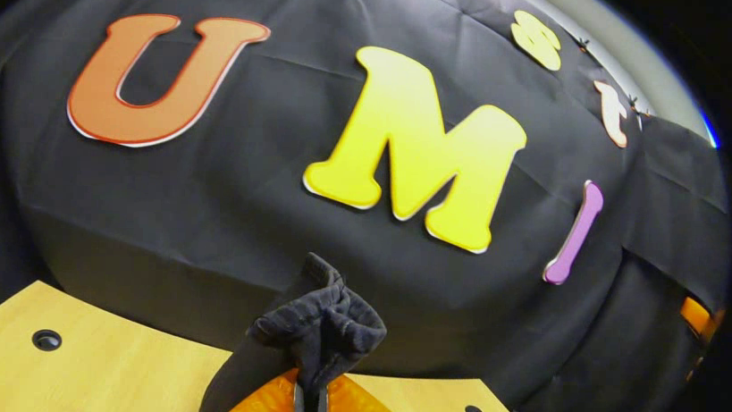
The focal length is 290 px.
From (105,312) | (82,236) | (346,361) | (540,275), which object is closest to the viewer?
(346,361)

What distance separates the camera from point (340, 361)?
0.340 ft

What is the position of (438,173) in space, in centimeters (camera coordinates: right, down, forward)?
(11.6, -6.1, 44.8)

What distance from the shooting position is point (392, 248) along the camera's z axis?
17.58 inches

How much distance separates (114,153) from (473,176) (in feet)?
1.858

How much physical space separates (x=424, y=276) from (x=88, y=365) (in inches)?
24.38

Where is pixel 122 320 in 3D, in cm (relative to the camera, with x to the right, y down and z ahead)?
(-47.6, 23.6, 36.7)

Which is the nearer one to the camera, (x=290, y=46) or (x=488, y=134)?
(x=290, y=46)

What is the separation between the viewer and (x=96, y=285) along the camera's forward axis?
1.004 ft

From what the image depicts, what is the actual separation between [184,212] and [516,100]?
62.2 cm

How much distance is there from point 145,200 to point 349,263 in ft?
1.060

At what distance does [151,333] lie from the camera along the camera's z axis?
1.241 feet

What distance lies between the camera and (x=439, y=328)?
526 mm

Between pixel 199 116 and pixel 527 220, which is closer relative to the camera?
pixel 199 116

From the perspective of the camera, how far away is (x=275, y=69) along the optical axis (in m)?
0.359

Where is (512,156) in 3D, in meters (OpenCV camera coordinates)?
(0.282, -0.117, 0.495)

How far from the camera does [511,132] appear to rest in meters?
0.485

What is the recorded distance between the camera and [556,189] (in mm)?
564

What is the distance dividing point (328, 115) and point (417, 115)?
136 mm

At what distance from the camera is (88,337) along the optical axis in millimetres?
274

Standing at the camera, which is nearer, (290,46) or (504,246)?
(290,46)

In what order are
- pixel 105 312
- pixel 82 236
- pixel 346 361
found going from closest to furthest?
1. pixel 346 361
2. pixel 82 236
3. pixel 105 312

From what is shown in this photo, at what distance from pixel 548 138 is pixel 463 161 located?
26.7cm
